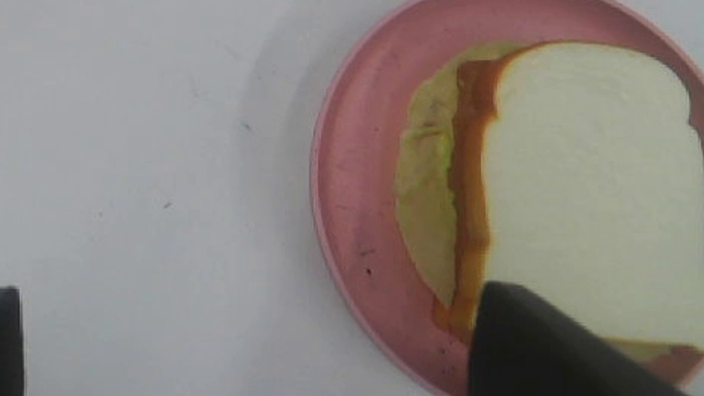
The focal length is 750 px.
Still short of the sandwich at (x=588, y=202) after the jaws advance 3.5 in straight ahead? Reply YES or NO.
YES.
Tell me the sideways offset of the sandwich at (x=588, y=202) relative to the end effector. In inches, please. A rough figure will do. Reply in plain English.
The left/right displacement of the sandwich at (x=588, y=202) relative to the tool tip is 6 in right.
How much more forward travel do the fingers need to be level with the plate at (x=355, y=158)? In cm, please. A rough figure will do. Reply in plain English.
To be level with the plate at (x=355, y=158), the gripper must still advance 23 cm.
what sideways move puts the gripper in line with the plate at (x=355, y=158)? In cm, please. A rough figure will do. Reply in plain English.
The left/right gap between the gripper fingers and the plate at (x=355, y=158) measures 6 cm right.
